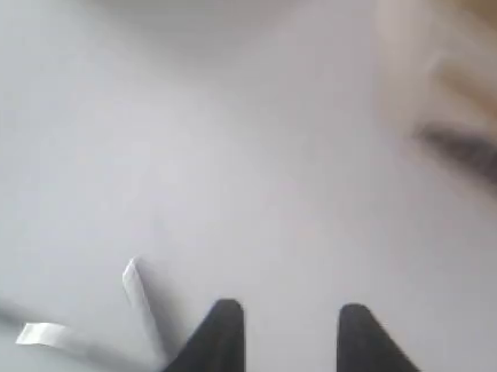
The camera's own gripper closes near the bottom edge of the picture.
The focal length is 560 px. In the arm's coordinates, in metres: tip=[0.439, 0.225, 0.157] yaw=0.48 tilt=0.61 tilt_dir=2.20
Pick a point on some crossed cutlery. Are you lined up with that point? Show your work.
Crossed cutlery: pixel (80, 335)
Where the gripper would land if it went straight down: (319, 361)
Offset right in the picture ≈ -0.117 m
Offset up in the picture ≈ 0.010 m
Picture right, in the arm's axes = (cos(yaw), sin(yaw)) = (cos(0.48), sin(0.48)) = (0.887, 0.462)
Picture up, in the arm's axes = (-sin(yaw), cos(yaw)) = (-0.462, 0.887)
Move = offset right * picture right + offset up * picture up = -0.117 * (0.887, 0.462) + 0.010 * (-0.462, 0.887) = (-0.108, -0.045) m
New position = tip + move = (0.439, 0.225) + (-0.108, -0.045) = (0.331, 0.180) m
Length of the move = sqrt((-0.108)^2 + (-0.045)^2) = 0.117 m
Lined up (within 0.02 m)? 0.117 >= 0.02, so no
